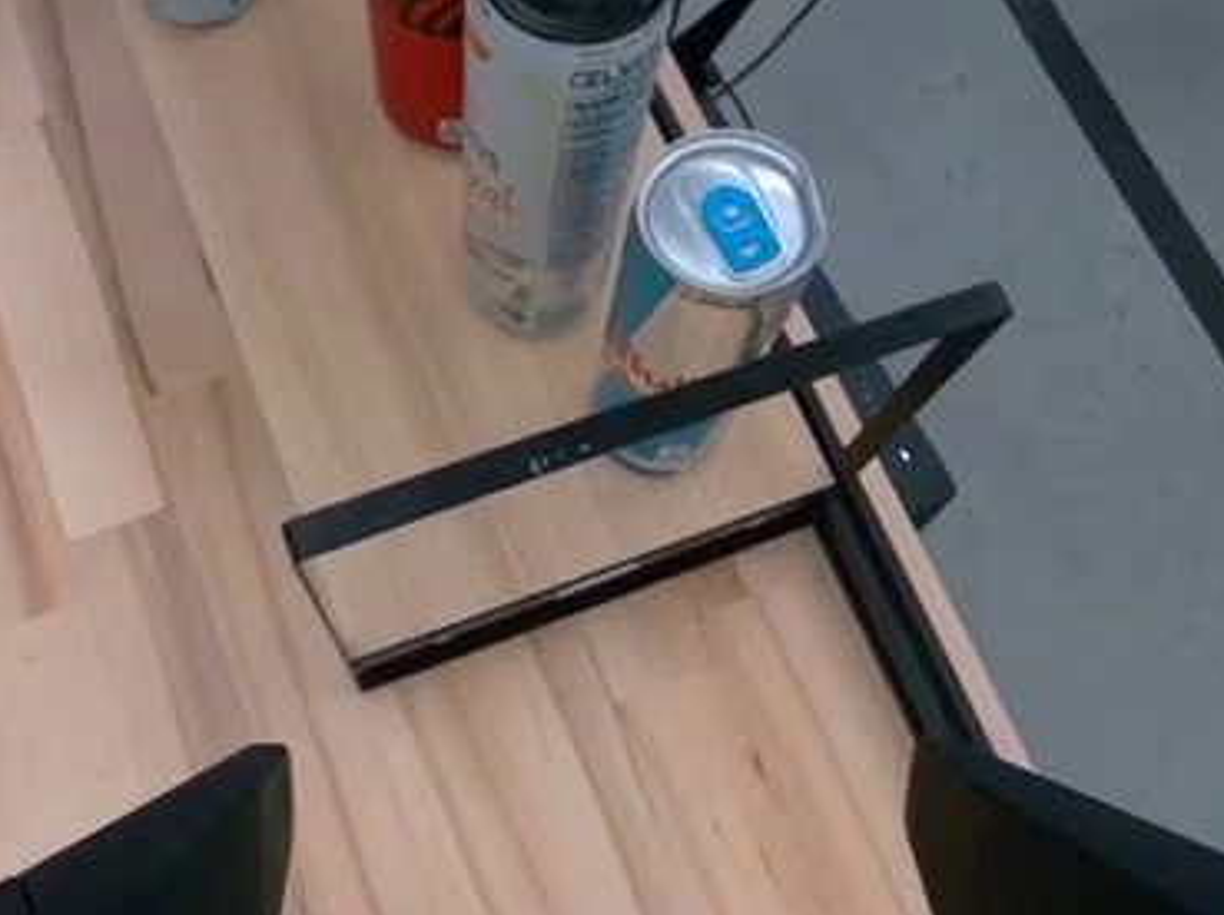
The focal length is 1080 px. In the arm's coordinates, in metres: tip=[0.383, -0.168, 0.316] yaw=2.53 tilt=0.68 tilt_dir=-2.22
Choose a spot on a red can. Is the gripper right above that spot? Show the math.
Red can: pixel (436, 64)
Where the gripper would land: (513, 910)
Gap right in the picture ≈ -0.032 m
Gap up in the picture ≈ 0.294 m
Picture right, in the arm's axes = (cos(yaw), sin(yaw)) = (cos(2.53), sin(2.53)) = (-0.819, 0.574)
Picture up, in the arm's axes = (-sin(yaw), cos(yaw)) = (-0.574, -0.819)
Move = gap right × picture right + gap up × picture up = -0.032 × (-0.819, 0.574) + 0.294 × (-0.574, -0.819) = (-0.143, -0.259) m
Goal = tip + move = (0.383, -0.168) + (-0.143, -0.259) = (0.240, -0.427) m
Distance to move = √((-0.143)² + (-0.259)²) = 0.296 m
Lined up (within 0.02 m)? 0.296 ≥ 0.02, so no
